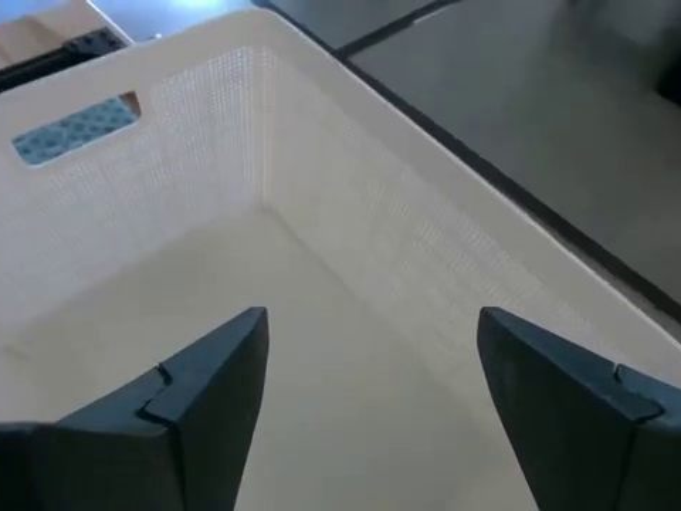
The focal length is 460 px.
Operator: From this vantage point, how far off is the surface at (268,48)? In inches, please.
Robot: 13 inches
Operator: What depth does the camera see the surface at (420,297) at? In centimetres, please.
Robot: 36 centimetres
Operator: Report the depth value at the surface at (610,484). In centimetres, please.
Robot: 6 centimetres
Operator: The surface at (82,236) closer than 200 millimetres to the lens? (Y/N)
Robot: N
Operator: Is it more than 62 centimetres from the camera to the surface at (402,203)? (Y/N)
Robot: N
